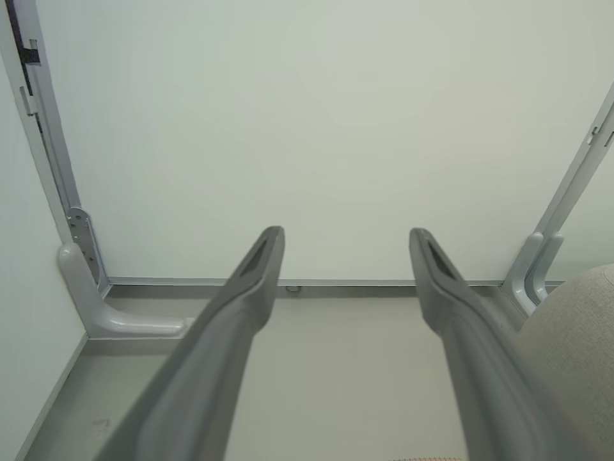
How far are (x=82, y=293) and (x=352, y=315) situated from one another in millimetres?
529

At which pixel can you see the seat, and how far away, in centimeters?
(593,358), 40.1 centimeters

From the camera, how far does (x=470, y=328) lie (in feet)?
0.222

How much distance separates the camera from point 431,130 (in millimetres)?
548

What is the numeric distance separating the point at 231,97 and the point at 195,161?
0.126 m

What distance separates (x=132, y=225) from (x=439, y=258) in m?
0.626

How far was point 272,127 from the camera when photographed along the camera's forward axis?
1.714ft

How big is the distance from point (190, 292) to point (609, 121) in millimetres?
1004

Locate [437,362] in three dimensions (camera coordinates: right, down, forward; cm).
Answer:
(28.3, 28.7, 65.6)

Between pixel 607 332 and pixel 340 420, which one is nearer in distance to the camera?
pixel 607 332

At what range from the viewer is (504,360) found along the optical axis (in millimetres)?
59

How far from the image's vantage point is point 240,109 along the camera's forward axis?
50.2cm

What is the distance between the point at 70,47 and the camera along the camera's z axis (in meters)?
0.436

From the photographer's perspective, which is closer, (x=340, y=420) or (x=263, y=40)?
(x=263, y=40)

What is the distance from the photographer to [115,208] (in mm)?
579

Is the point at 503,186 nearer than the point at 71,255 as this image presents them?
No

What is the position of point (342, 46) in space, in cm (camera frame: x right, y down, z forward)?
(5.4, -28.3, 46.2)

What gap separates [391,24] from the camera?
0.448 meters
